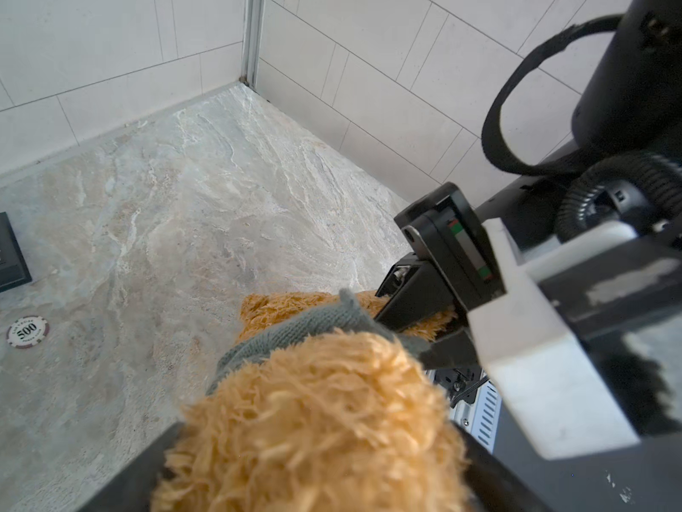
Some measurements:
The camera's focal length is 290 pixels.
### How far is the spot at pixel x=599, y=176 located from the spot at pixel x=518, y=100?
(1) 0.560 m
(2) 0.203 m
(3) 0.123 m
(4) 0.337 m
1

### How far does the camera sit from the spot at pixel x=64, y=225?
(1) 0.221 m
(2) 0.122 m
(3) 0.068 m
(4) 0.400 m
4

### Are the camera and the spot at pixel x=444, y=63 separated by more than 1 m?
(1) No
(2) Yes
1

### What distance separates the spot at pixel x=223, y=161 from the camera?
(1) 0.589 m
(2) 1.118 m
1

